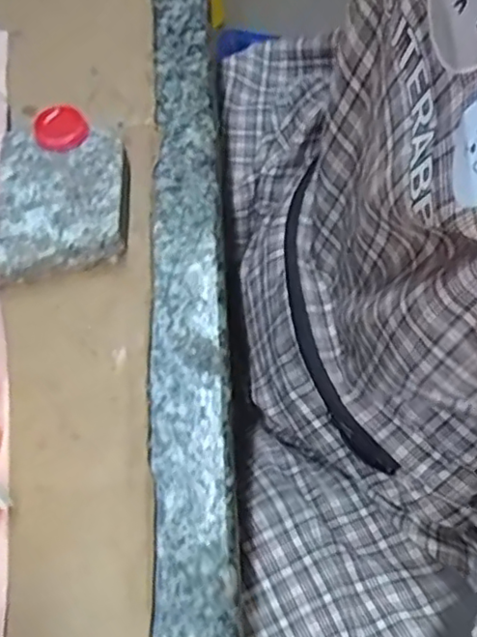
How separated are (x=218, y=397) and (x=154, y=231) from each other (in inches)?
3.89

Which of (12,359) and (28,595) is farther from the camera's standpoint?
(12,359)

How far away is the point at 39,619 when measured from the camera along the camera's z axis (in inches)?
8.93

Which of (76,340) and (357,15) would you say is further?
(76,340)

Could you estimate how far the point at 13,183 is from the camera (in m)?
0.308

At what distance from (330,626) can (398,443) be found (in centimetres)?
11.0

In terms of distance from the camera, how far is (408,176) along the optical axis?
0.692ft

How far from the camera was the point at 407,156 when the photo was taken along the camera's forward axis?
213 mm

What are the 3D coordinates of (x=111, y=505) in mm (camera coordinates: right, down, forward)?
(-54, 81, 255)

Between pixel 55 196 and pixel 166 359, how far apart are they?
0.095m

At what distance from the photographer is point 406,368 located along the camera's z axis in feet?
0.806

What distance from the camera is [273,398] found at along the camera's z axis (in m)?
0.402

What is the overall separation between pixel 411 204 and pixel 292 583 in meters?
0.220

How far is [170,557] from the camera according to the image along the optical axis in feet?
0.798

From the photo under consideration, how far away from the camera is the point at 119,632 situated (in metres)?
0.225

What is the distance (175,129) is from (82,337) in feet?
0.469

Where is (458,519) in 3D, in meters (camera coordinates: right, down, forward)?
(0.119, 0.109, 0.309)

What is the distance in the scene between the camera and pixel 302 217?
0.375 m

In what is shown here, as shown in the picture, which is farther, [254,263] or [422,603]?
[254,263]

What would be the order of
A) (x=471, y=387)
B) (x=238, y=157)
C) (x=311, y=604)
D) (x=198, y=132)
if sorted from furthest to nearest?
(x=238, y=157) > (x=198, y=132) > (x=311, y=604) > (x=471, y=387)

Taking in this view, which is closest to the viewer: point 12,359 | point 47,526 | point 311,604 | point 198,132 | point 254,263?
point 47,526

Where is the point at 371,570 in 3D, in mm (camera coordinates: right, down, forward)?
(72, 136, 307)

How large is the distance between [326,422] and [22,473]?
7.04 inches
